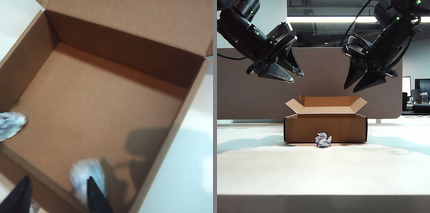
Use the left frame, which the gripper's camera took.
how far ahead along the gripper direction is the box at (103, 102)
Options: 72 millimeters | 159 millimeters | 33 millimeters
159 millimeters
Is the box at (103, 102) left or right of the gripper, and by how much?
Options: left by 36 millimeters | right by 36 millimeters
right by 36 millimeters
